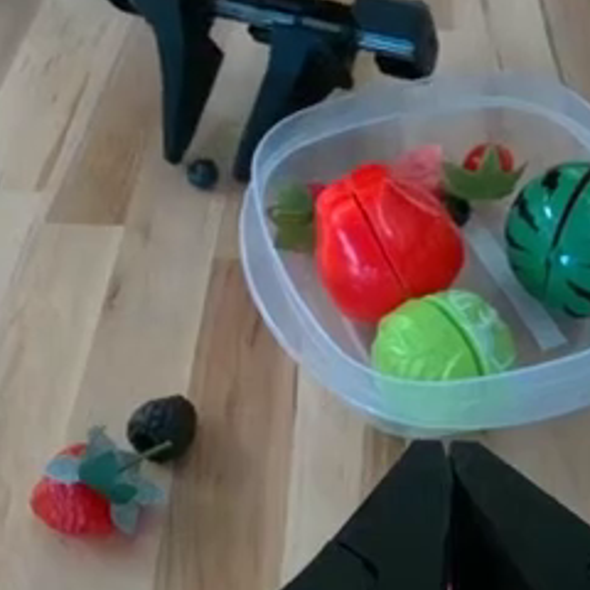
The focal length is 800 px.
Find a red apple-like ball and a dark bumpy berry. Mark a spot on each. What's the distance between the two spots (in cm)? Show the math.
Red apple-like ball: at (387, 242), depth ~ 30.5 cm
Dark bumpy berry: at (163, 428), depth ~ 29.3 cm
Offset across the image ~ 10.8 cm
Depth offset = 30.5 - 29.3 = 1.2 cm
Straight-line distance = sqrt(offset across the image**2 + depth offset**2) = sqrt(10.8**2 + 1.2**2) = 10.9 cm
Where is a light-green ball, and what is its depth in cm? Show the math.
Pixel: (443, 338)
Edges: (374, 335), (512, 335)
Span in the image = 512 - 374 = 138 px
Physical span ~ 5.0 cm
Depth = focal length * physical span / span in the image = 800 * 5.0 / 138 = 29.0 cm
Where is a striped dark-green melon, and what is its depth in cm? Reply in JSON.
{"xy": [583, 234], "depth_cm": 30.1}
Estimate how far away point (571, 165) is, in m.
0.316
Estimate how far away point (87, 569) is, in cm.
27.6
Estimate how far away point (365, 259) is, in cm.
30.6
